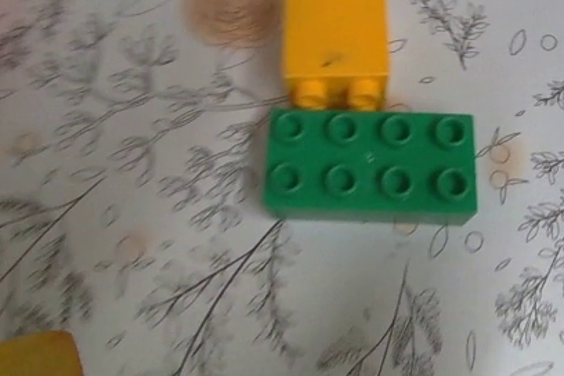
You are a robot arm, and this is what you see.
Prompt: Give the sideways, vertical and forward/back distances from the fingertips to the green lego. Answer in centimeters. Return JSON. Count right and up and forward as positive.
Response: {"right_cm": 0.2, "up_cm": 0.0, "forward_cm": 7.4}

